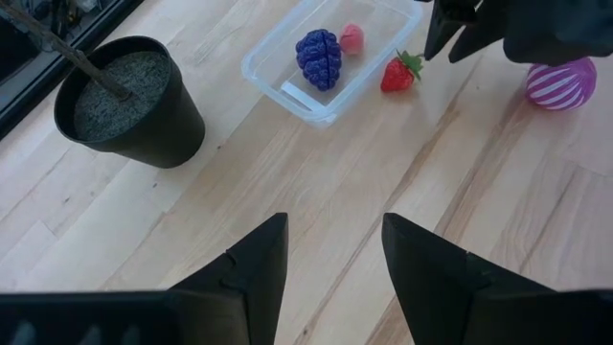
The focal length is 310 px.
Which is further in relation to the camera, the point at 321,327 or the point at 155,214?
the point at 155,214

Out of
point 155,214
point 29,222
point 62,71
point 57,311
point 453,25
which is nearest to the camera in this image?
point 57,311

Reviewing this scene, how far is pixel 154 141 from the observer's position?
0.290 metres

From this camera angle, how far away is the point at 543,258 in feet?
0.811

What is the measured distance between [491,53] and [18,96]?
0.620m

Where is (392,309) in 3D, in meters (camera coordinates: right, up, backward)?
(0.069, -0.111, -0.255)

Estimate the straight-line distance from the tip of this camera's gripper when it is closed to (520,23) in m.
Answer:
0.181

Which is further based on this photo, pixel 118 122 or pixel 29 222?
pixel 29 222

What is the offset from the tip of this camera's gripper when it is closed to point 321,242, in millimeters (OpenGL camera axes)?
(1, -44, -178)

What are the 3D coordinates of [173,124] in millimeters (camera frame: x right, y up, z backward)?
(-129, 49, -296)

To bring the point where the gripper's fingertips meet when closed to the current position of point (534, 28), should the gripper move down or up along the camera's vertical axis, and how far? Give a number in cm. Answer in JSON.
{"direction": "up", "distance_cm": 10.5}

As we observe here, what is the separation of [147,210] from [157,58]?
0.159m

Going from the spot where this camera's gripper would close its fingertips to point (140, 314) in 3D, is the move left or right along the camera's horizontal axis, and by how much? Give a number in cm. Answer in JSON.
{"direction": "left", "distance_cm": 2.9}

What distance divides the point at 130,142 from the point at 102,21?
1.027ft

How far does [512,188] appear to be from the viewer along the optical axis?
0.272 m

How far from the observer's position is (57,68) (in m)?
0.449

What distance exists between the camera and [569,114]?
287 millimetres

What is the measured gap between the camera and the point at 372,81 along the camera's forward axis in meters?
0.342

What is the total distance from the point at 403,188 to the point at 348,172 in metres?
0.055

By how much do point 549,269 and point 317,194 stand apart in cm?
20.1

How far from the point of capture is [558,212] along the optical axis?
0.846 ft

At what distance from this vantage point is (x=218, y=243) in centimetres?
30.6

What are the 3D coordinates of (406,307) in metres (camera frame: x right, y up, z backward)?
(0.027, -0.037, -0.086)

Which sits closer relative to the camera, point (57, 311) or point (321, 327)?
point (57, 311)

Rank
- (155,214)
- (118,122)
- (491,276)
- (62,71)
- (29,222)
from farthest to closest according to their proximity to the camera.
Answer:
(62,71) → (29,222) → (155,214) → (118,122) → (491,276)

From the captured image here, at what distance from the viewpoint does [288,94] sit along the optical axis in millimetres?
356

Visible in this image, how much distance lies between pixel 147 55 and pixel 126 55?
0.083ft
